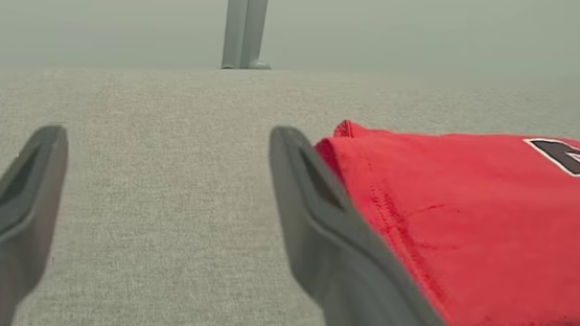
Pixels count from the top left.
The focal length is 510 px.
Give the range difference of the surface at (456, 150) relative to the surface at (212, 285). Reply in plain English. -> The surface at (456, 150) is 8.4 cm farther back.
quick check: the surface at (249, 237) or the surface at (39, 36) closer to cam? Reply in plain English. -> Should be the surface at (249, 237).
How far off is the surface at (185, 262) from whoever took this picture? Reply in plain English. -> Roughly 27.9 cm.
Judging by depth only, is the surface at (211, 171) nearer to the viewer than the surface at (237, 57)? -> Yes.
